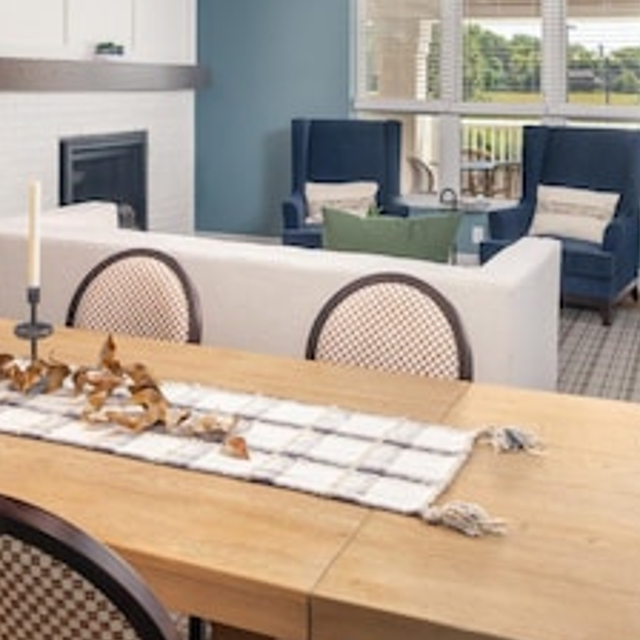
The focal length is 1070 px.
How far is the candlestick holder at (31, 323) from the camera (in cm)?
196.1
